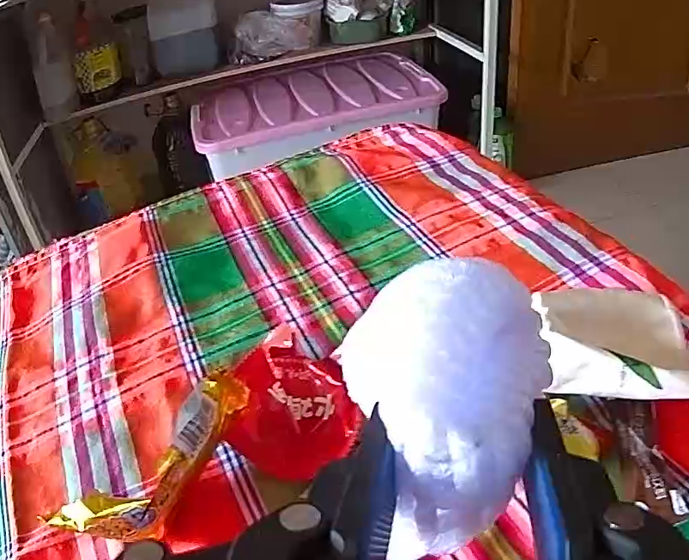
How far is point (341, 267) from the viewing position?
326 millimetres

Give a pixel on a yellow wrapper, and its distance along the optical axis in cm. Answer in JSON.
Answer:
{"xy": [170, 483], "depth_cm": 19.5}

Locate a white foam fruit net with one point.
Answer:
(450, 351)

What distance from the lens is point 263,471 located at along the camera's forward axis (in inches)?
8.78

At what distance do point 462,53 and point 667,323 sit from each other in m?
1.075

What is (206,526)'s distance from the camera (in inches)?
8.03

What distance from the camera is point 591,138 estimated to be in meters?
1.292

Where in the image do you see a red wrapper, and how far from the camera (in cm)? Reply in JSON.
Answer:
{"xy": [295, 411], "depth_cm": 23.7}

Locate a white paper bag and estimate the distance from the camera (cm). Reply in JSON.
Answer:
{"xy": [621, 343], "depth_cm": 20.5}

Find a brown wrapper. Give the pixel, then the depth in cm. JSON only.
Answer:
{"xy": [647, 463], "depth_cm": 18.7}

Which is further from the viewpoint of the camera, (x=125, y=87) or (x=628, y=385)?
(x=125, y=87)

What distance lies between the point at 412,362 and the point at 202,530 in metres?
0.159

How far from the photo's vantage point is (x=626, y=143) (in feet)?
4.371

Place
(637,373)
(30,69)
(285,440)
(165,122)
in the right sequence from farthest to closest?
(165,122) > (30,69) > (285,440) > (637,373)

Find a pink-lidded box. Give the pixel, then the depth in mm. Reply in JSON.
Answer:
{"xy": [321, 102], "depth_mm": 1061}

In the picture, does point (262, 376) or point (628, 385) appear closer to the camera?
point (628, 385)

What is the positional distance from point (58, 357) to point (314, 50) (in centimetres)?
103.5

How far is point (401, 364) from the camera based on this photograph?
0.097m

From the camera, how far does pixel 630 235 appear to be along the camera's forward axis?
1116 millimetres

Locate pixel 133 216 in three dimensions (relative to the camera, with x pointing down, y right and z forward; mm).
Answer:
(-49, -168, 391)

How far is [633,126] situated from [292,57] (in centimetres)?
96.3

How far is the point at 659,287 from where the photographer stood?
274mm

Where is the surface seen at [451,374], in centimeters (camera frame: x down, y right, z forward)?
(1.7, 1.9, 9.3)
